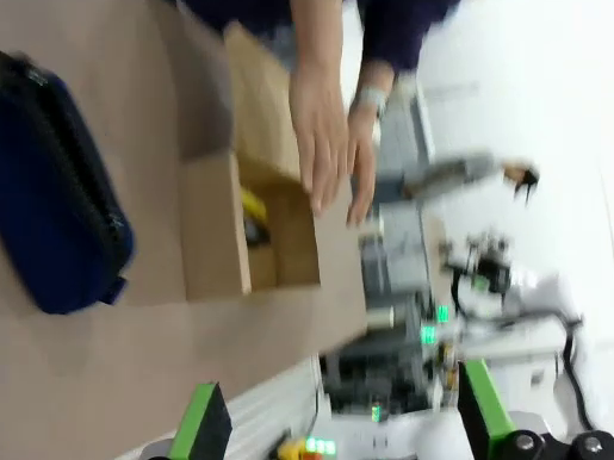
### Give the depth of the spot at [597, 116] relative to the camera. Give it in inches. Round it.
136 inches

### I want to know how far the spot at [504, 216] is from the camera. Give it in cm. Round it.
386 centimetres

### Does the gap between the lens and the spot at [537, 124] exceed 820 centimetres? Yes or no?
No

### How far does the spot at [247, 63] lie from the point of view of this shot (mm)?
597 millimetres

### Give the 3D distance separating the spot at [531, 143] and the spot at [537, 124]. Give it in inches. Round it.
8 inches

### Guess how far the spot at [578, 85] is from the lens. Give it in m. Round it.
3.57 metres

